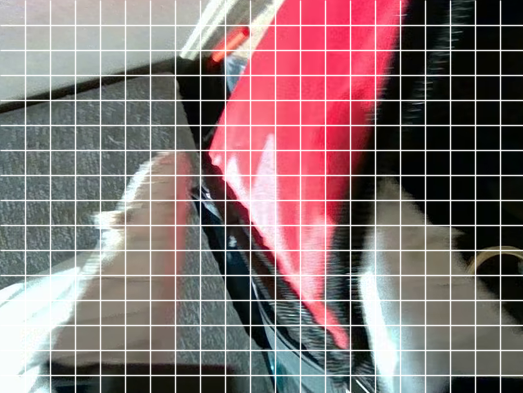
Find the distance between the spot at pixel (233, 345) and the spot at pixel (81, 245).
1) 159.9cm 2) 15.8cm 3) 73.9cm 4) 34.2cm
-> 4) 34.2cm
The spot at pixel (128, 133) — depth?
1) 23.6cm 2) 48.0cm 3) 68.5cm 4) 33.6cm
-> 3) 68.5cm
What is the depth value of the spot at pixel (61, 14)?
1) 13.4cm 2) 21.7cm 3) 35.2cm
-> 3) 35.2cm
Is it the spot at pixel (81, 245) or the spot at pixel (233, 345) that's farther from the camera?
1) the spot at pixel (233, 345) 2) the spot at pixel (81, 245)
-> 1) the spot at pixel (233, 345)
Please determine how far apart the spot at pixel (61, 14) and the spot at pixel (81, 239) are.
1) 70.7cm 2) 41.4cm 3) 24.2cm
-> 2) 41.4cm
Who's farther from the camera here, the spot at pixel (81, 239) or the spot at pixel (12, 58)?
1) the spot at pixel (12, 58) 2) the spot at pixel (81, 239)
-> 2) the spot at pixel (81, 239)
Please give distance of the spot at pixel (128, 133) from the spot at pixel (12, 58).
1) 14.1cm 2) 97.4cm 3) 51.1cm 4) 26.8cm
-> 4) 26.8cm
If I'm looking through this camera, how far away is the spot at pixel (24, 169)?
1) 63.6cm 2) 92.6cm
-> 1) 63.6cm
